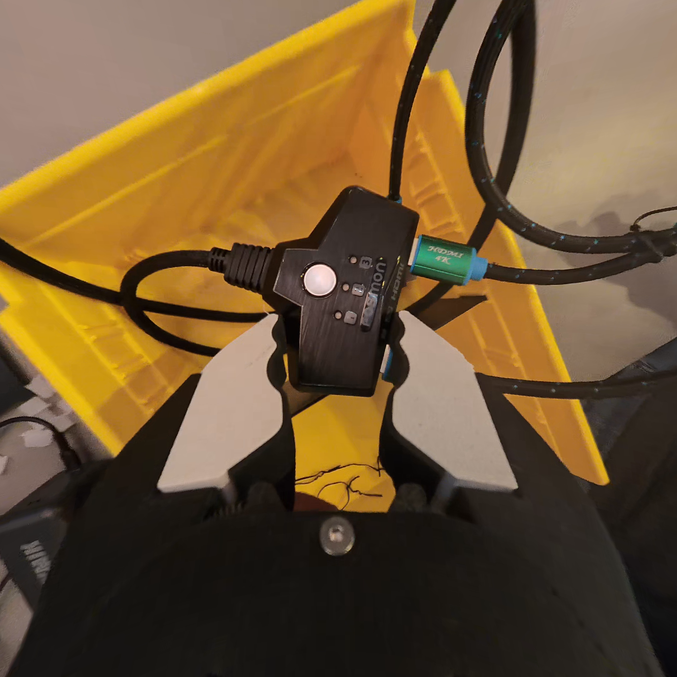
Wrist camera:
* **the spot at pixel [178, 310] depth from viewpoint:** 18.7 cm
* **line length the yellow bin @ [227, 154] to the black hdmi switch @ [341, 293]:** 9.7 cm
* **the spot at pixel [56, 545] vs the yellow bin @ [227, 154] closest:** the yellow bin @ [227, 154]
